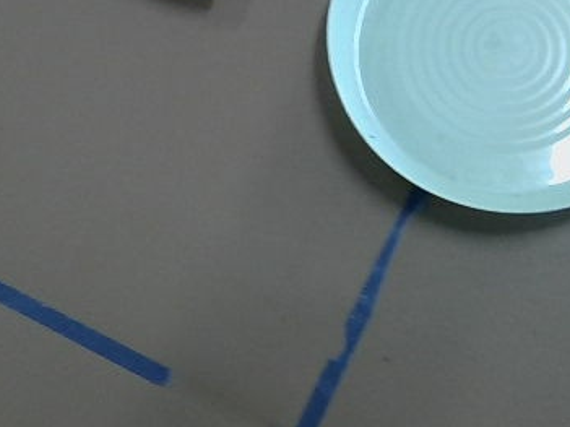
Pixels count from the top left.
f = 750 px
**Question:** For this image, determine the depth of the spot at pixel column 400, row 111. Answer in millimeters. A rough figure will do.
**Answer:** The spot at pixel column 400, row 111 sits about 385 mm away.

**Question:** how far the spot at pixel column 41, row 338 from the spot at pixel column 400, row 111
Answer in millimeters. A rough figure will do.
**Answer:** They're about 216 mm apart.

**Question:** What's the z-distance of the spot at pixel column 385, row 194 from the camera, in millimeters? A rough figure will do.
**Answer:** Roughly 384 mm from the viewpoint.

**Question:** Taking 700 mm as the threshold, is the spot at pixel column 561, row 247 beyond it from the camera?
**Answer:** No

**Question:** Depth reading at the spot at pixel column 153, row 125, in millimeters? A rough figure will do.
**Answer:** Around 406 mm.

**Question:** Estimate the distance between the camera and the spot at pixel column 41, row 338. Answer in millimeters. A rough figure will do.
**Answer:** About 387 mm.

